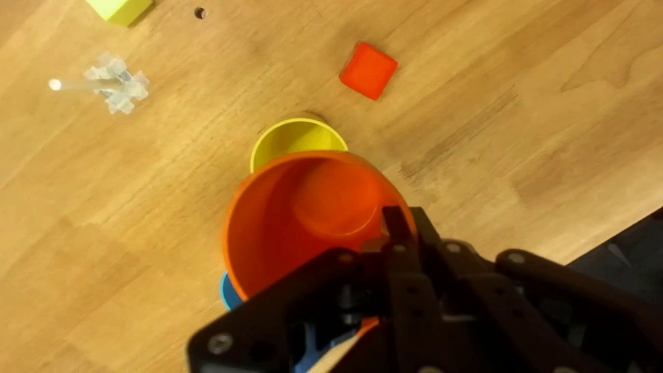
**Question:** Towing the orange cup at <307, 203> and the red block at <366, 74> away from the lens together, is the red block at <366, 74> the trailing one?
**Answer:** no

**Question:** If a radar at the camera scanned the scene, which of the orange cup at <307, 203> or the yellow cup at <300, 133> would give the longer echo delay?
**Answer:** the yellow cup

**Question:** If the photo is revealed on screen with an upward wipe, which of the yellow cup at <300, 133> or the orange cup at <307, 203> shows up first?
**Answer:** the orange cup

